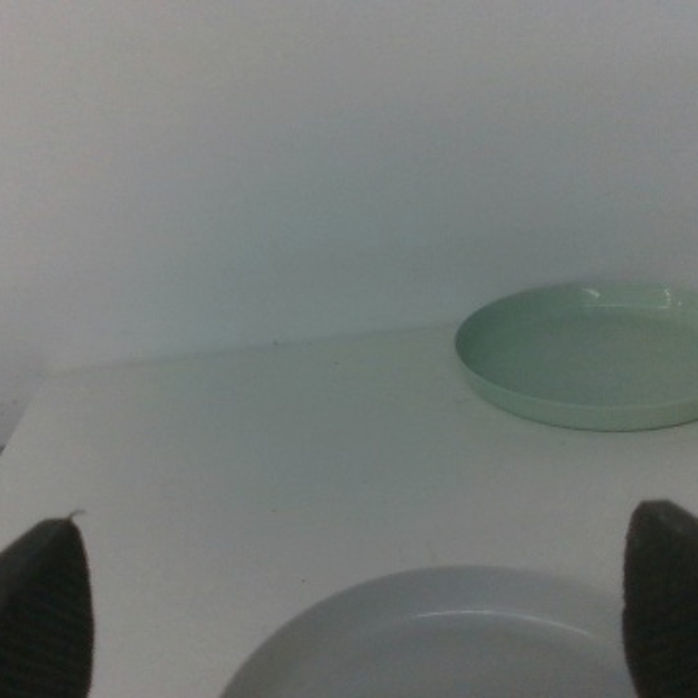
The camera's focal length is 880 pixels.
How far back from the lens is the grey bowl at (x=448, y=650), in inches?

14.5

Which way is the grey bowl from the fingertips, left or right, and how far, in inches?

right 1.8

